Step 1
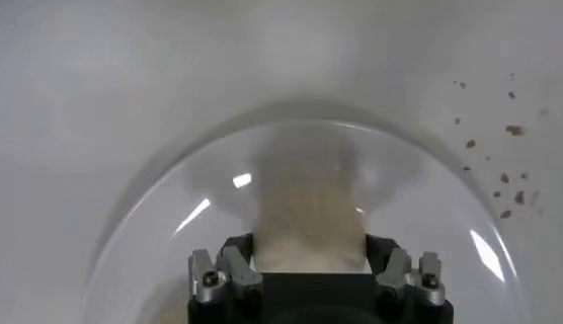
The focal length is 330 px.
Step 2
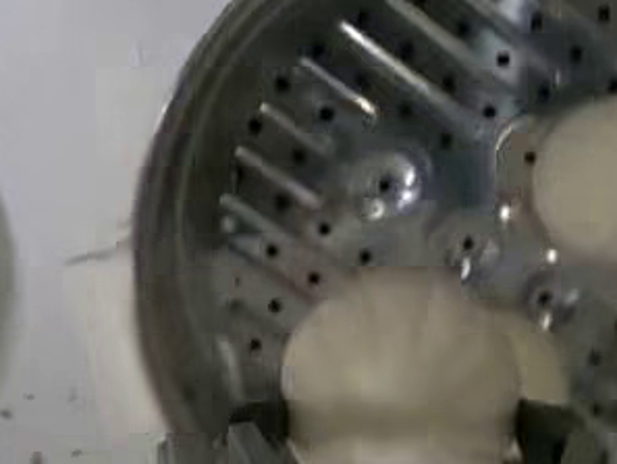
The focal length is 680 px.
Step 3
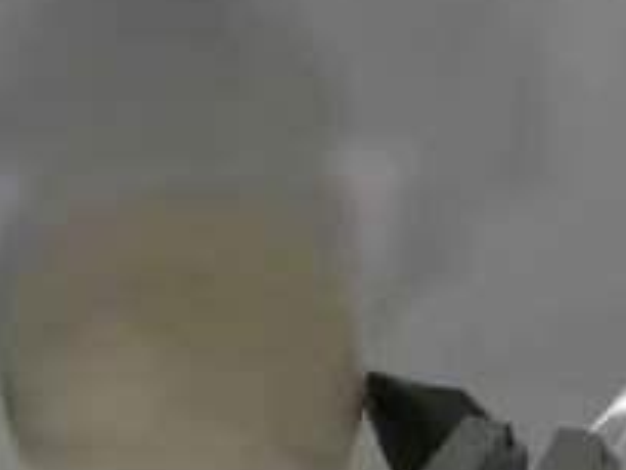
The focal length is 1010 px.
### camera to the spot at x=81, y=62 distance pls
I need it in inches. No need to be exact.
9 in

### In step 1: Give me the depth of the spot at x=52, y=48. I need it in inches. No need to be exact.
10 in

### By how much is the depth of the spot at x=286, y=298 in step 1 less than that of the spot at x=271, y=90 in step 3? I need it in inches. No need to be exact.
4 in

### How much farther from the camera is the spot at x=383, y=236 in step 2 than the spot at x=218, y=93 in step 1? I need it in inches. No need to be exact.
3 in

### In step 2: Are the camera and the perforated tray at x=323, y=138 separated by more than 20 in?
No

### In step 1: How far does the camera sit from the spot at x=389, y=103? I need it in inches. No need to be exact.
11 in

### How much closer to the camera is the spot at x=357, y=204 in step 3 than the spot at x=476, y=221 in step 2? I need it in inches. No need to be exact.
3 in

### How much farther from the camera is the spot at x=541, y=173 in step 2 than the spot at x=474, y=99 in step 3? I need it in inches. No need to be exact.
2 in

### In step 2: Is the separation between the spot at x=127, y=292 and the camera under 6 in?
No

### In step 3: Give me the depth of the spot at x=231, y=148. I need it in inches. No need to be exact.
9 in

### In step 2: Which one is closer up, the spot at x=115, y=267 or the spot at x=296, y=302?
The spot at x=115, y=267

